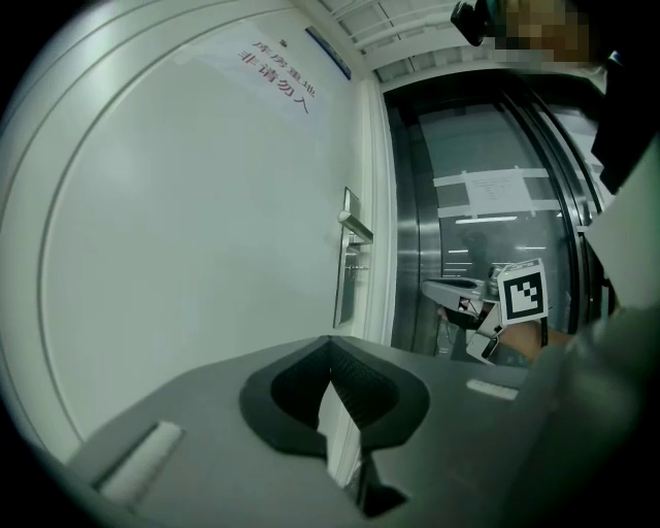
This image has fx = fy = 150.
(1) Tell me the distance from the viewpoint to pixel (375, 248).
(A) 24.2 cm
(B) 41.8 cm
(C) 14.0 cm
Solution: B
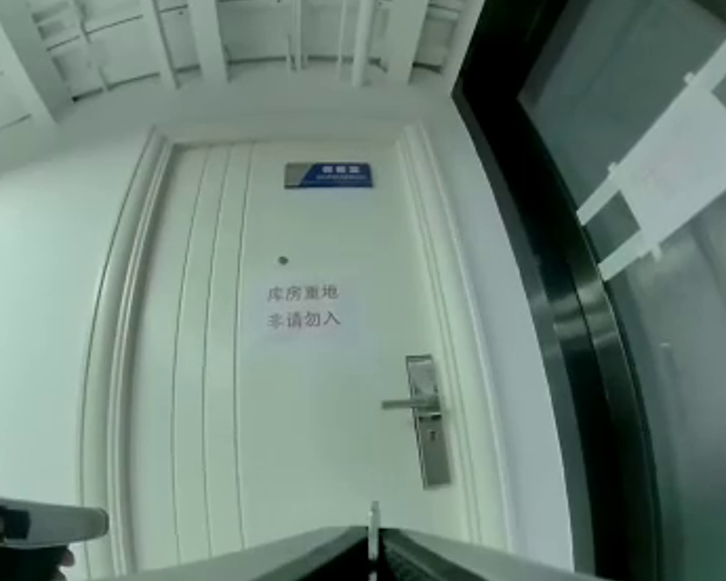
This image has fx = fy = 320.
(2) Tell me the distance from the viewpoint to pixel (480, 161).
(A) 56.1 cm
(B) 27.9 cm
(C) 226.4 cm
(D) 112.7 cm
Solution: D
